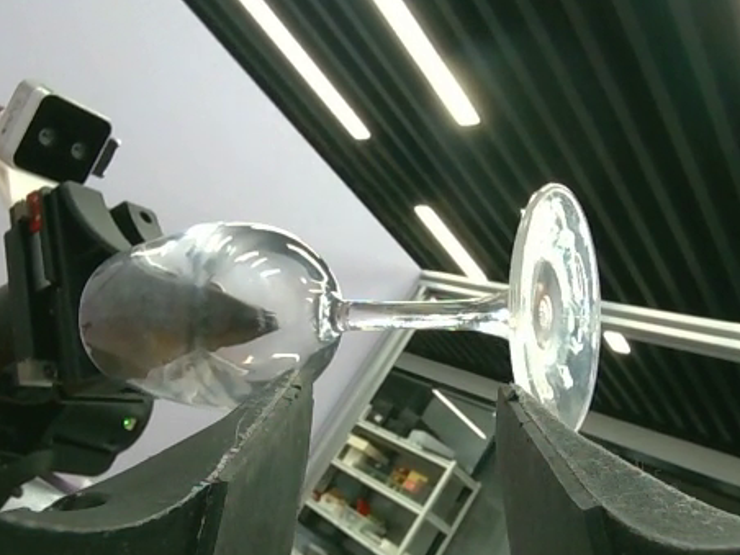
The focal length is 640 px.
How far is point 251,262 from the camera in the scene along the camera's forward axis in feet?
0.705

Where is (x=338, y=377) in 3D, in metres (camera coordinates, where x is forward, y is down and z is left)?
(0.974, 0.153, 0.048)

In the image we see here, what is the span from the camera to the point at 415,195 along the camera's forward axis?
3.519 m

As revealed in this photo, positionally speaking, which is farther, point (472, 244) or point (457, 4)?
point (472, 244)

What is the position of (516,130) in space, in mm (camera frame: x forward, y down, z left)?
(2537, -582, -582)

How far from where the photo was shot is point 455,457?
185.81 inches

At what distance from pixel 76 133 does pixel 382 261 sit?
2.253ft

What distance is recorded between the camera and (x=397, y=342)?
1.011 m

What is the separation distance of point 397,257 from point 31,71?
1.792 feet

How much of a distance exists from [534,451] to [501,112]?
2.548 m

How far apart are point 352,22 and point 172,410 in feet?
7.154

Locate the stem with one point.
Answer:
[411,311]

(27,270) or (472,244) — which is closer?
(27,270)

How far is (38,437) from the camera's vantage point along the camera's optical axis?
358 mm

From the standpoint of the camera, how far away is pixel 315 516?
16.068 ft

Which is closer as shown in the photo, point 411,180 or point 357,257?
point 357,257

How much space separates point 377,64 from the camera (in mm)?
2762

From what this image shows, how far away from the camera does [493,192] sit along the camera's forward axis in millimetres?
3024
